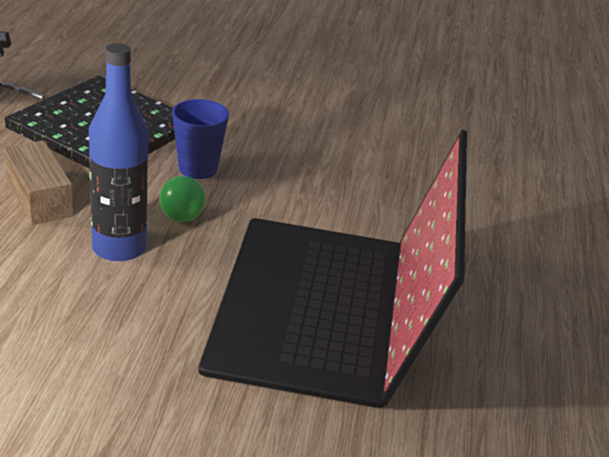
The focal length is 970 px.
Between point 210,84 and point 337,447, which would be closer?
point 337,447

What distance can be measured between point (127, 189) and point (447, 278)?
0.45 m

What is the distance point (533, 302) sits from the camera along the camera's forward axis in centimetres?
136.2

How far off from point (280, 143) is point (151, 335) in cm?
53.6

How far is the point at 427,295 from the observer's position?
1.13 m

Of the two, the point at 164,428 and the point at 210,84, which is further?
the point at 210,84

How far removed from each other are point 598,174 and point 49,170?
918 mm

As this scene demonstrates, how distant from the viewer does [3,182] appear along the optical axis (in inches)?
57.87

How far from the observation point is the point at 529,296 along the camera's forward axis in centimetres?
137.2

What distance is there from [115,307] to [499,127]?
851 mm

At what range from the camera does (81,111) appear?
163.0 centimetres

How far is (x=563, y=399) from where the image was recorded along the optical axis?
3.956ft

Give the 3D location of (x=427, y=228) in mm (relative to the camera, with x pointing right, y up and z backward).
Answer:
(162, -1, -1274)

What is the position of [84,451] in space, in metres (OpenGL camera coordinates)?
(-0.240, -0.243, -1.058)

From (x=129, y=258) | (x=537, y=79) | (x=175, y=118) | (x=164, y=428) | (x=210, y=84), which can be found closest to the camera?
(x=164, y=428)

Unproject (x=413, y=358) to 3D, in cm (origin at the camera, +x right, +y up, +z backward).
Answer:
(12.4, -14.8, -110.7)

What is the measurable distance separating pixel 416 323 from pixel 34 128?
766 mm

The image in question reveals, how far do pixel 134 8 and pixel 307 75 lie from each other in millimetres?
443

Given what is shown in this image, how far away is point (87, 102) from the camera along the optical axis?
1.66 metres

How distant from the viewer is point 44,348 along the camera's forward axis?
3.882 feet

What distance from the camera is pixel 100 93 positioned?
5.542ft

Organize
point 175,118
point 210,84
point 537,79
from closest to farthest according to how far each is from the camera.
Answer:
1. point 175,118
2. point 210,84
3. point 537,79
